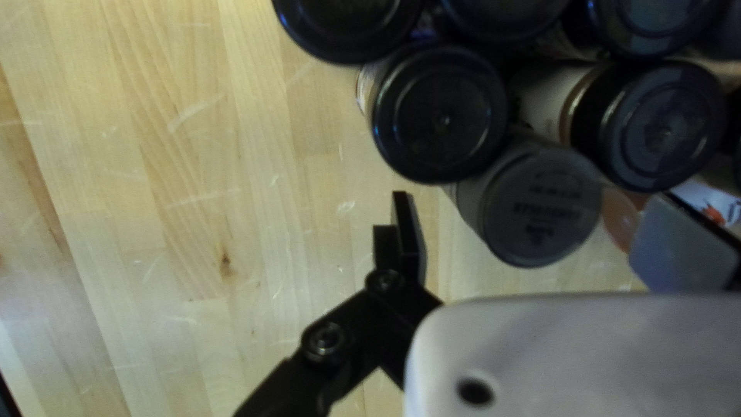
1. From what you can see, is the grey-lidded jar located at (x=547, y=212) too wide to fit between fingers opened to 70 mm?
no
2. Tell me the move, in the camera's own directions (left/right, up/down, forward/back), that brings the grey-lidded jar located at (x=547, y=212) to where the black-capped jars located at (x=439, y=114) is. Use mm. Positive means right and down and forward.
-38, -30, -11
